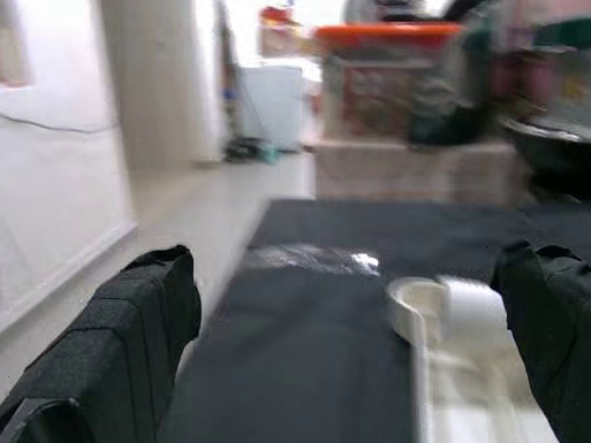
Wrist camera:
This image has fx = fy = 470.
Q1. Which one is more distant from the lens: point 217,312 or point 451,111? Tell me briefly.
A1. Point 451,111, by depth.

Q2. Camera distance of point 524,327, in mm? Tell me briefly.
A2. The depth is 93 mm.

Q3. Depth order question: does point 561,295 come after point 432,368 going away from the camera? Answer yes or no.
A3. No

Q4. Is point 514,122 in front of point 402,134, as seen from the camera? Answer yes or no.
A4. Yes

